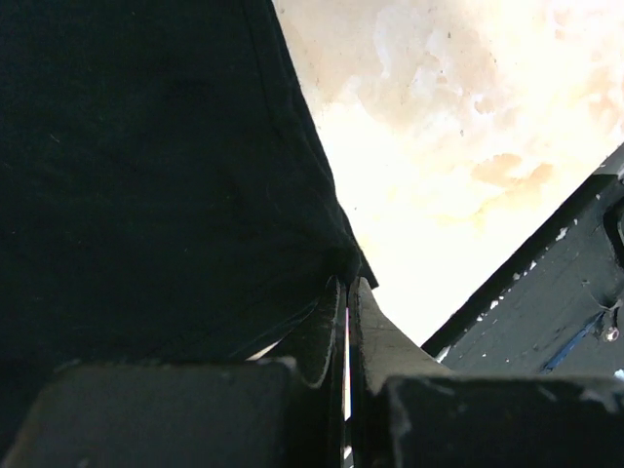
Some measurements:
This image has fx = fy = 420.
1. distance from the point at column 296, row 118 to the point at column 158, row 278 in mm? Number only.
72
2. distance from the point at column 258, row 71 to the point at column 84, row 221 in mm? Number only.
72
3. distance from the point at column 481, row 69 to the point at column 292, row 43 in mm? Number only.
85
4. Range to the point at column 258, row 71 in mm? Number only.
142
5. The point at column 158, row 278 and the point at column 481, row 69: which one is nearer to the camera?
point at column 158, row 278
